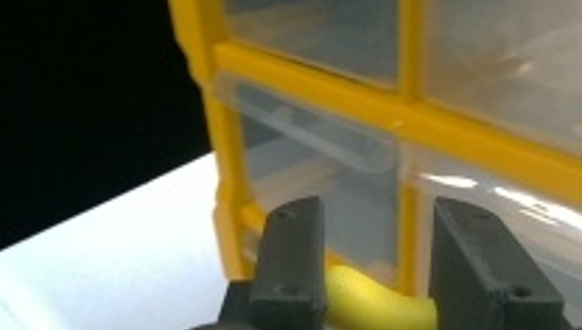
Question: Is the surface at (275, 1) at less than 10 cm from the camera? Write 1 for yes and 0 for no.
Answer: 0

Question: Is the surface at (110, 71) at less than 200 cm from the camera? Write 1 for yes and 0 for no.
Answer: 1

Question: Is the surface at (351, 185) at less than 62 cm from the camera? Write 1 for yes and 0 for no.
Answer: 1

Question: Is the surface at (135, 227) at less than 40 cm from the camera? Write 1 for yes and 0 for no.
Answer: 0

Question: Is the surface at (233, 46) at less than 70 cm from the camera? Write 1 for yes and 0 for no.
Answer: 1

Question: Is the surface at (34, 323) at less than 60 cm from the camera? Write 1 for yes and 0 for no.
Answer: 1

